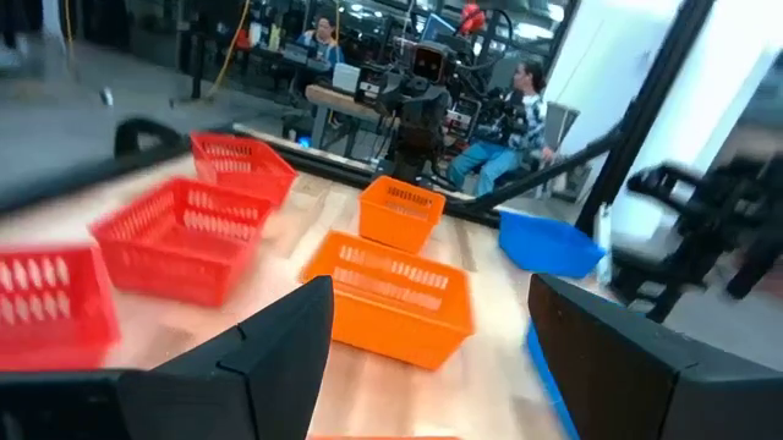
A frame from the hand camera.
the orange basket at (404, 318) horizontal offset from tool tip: 0.4 cm left.
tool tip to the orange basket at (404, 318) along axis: 17.6 cm.
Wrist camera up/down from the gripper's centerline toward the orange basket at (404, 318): Down.
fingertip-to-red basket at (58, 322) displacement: 24.1 cm left, 9.9 cm down and 13.1 cm forward.
